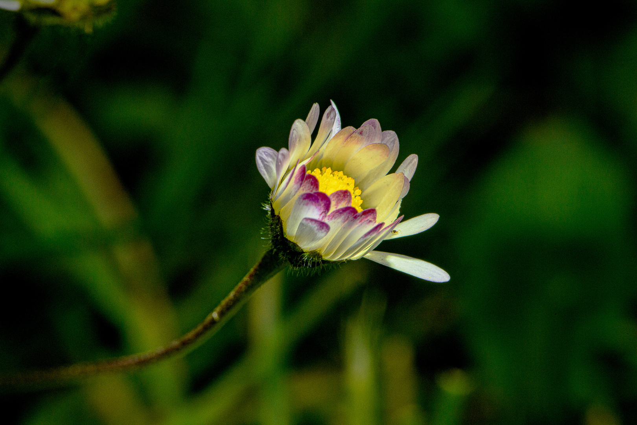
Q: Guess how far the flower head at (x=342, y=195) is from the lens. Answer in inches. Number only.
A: 2.7
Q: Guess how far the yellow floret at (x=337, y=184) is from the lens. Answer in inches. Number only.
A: 2.8
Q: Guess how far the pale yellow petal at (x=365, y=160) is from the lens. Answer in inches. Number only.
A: 2.8
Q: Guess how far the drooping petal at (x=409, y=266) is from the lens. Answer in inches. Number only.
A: 2.6
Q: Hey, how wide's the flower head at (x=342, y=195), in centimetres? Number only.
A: 2.2
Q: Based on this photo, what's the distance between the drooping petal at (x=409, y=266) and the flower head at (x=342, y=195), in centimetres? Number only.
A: 0.9
